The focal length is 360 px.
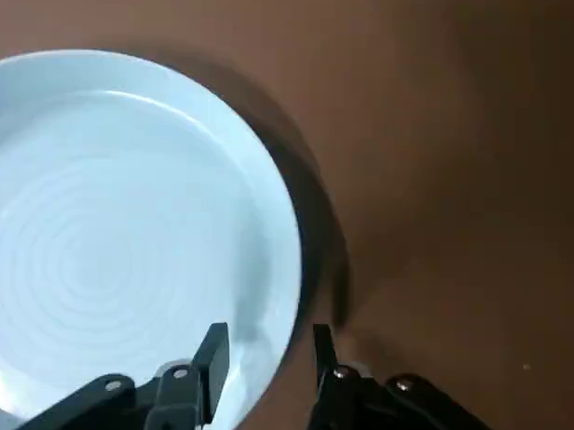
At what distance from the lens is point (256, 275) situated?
16.7 cm

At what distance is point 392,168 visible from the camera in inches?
7.08

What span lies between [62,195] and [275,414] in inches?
5.60

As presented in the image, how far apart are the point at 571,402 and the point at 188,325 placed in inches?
7.63

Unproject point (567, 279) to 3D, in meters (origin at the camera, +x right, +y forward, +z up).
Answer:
(0.145, 0.183, -0.033)

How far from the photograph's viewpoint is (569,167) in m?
0.187

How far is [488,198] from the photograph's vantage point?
182mm

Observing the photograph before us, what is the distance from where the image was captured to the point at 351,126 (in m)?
0.180

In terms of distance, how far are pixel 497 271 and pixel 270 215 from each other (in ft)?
0.389

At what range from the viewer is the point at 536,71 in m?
0.189

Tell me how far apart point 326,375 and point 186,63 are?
15.3 centimetres

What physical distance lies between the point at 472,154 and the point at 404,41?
0.225 feet

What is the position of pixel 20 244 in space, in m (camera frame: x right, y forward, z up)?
(-0.121, 0.164, -0.013)

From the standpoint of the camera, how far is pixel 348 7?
184 mm

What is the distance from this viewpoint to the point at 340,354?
17.2 cm

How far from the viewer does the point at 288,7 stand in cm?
18.1

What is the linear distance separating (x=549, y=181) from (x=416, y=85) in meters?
0.087

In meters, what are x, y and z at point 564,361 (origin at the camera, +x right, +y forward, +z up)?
(0.141, 0.180, -0.075)

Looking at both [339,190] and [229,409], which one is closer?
[229,409]
